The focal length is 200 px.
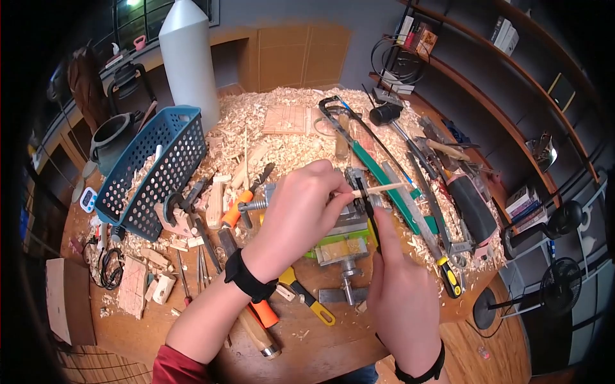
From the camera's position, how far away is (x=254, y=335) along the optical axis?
0.242m

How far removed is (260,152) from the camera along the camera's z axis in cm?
41.3

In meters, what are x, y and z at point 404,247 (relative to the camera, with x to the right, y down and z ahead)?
(0.180, 0.072, 0.393)

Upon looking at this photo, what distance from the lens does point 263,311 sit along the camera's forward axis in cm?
27.1

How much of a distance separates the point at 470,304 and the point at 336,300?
1.166ft

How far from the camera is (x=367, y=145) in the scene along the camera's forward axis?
0.465 meters

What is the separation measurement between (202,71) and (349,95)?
494 millimetres

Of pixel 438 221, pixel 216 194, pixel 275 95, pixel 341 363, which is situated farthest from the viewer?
pixel 275 95

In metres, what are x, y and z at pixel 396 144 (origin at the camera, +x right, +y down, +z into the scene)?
(0.214, -0.194, 0.503)

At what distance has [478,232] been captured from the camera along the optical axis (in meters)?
0.392

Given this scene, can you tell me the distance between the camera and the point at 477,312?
3.122 ft

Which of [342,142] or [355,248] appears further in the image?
[342,142]

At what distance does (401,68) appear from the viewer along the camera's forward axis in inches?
53.11

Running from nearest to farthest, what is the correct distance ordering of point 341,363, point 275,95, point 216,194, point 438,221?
point 341,363
point 216,194
point 438,221
point 275,95

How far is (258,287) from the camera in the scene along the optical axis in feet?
0.604

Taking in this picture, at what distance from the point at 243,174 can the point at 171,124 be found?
247mm

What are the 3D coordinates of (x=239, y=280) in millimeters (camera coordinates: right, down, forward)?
(-80, 66, 178)

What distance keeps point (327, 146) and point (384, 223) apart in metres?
0.294

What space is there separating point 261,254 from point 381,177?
1.041 feet

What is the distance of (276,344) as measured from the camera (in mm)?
254

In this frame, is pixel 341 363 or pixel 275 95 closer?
pixel 341 363

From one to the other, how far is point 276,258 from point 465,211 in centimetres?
50.5
